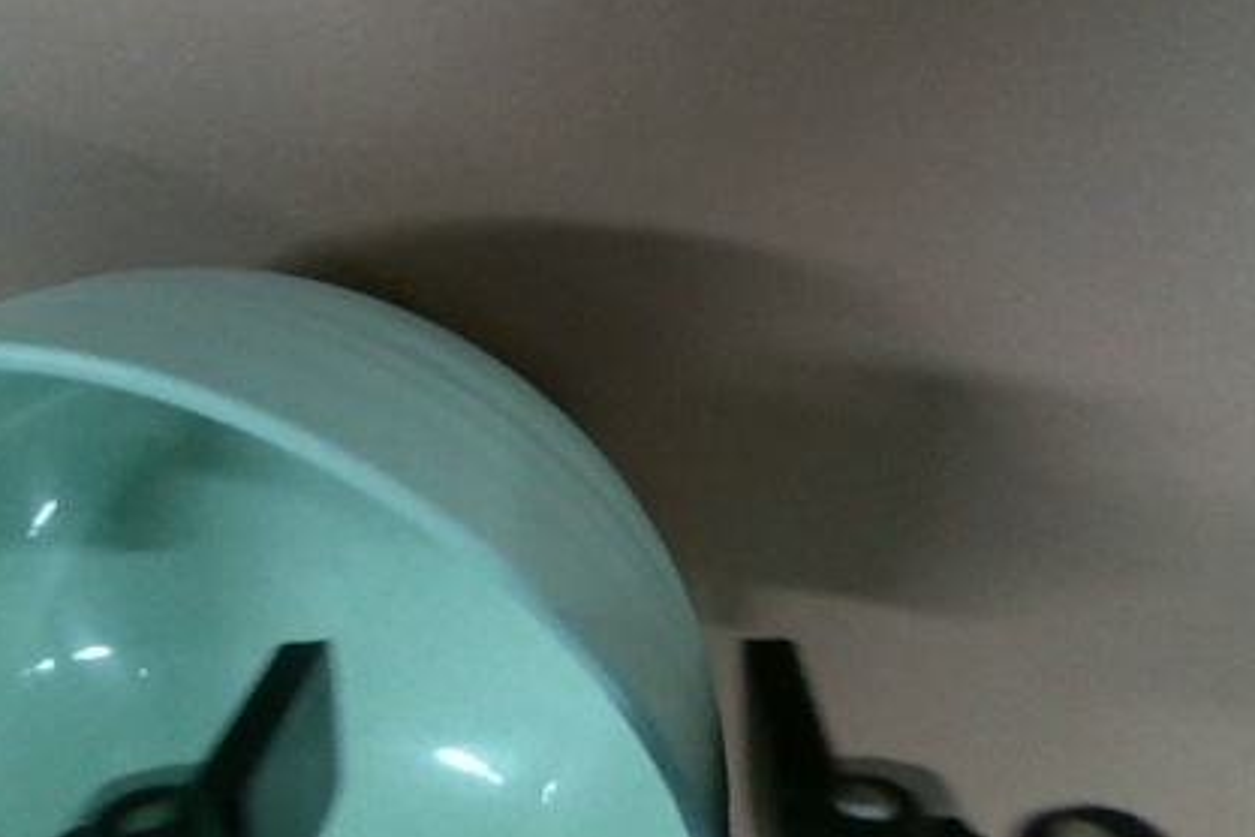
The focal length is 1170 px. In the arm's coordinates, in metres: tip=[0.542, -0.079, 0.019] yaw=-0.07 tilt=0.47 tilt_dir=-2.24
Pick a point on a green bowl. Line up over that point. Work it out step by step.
Green bowl: pixel (100, 591)
Where the gripper would land: (584, 579)
Offset right in the image: about -0.081 m
Offset up in the image: about -0.012 m
Image right, in the arm's axes = (cos(yaw), sin(yaw)) = (cos(-0.07), sin(-0.07)) = (0.998, -0.070)
Image up, in the arm's axes = (-sin(yaw), cos(yaw)) = (0.070, 0.998)
Move = offset right * image right + offset up * image up = -0.081 * (0.998, -0.070) + (-0.012) * (0.070, 0.998) = (-0.082, -0.006) m
New position = tip + move = (0.542, -0.079) + (-0.082, -0.006) = (0.460, -0.085) m
Distance to move = sqrt((-0.082)^2 + (-0.006)^2) = 0.082 m
Lined up before moving (within 0.02 m)? 0.082 >= 0.02, so no
